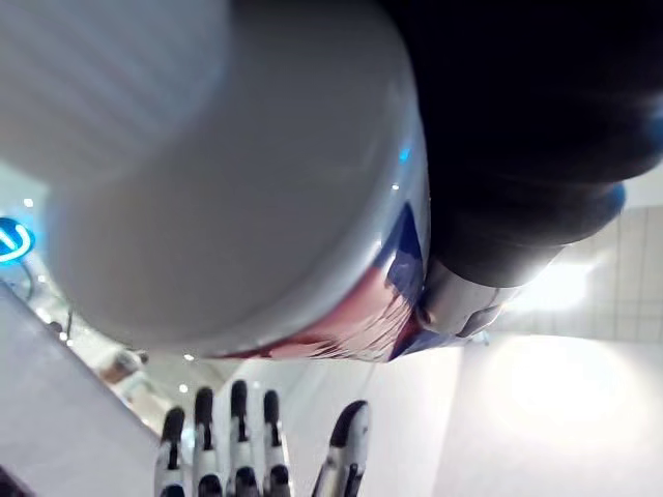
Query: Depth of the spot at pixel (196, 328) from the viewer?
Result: ~8.3 cm
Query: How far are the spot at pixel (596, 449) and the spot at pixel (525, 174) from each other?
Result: ~169.2 cm
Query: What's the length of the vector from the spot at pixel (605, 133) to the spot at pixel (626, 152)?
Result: ~0.8 cm
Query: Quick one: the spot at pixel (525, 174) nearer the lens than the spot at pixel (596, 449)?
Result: yes
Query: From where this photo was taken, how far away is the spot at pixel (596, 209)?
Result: ~7.0 cm
